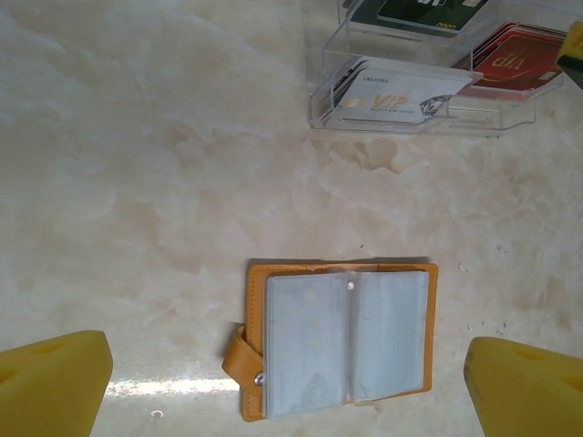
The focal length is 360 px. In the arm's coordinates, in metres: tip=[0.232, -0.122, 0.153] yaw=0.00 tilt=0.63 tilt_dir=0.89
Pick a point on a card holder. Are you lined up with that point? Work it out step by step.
Card holder: at (342, 342)
Spot straight below the gripper: (193, 280)
Offset right in the picture ≈ 0.103 m
Offset up in the picture ≈ -0.047 m
Picture right, in the arm's axes = (cos(yaw), sin(yaw)) = (cos(0.00), sin(0.00)) = (1.000, 0.000)
Picture up, in the arm's axes = (-sin(yaw), cos(yaw)) = (0.000, 1.000)
Move = offset right × picture right + offset up × picture up = 0.103 × (1.000, 0.000) + (-0.047) × (0.000, 1.000) = (0.103, -0.047) m
Goal = tip + move = (0.232, -0.122) + (0.103, -0.047) = (0.335, -0.169) m
Distance to move = √(0.103² + (-0.047)²) = 0.113 m
Lined up (within 0.02 m)? 0.113 ≥ 0.02, so no
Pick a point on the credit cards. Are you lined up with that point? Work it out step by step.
Credit cards: at (397, 96)
Spot straight below the gripper: (193, 280)
Offset right in the picture ≈ 0.124 m
Offset up in the picture ≈ 0.121 m
Picture right, in the arm's axes = (cos(yaw), sin(yaw)) = (cos(0.00), sin(0.00)) = (1.000, 0.000)
Picture up, in the arm's axes = (-sin(yaw), cos(yaw)) = (0.000, 1.000)
Move = offset right × picture right + offset up × picture up = 0.124 × (1.000, 0.000) + 0.121 × (0.000, 1.000) = (0.124, 0.121) m
Goal = tip + move = (0.232, -0.122) + (0.124, 0.121) = (0.356, -0.001) m
Distance to move = √(0.124² + 0.121²) = 0.173 m
Lined up (within 0.02 m)? 0.173 ≥ 0.02, so no
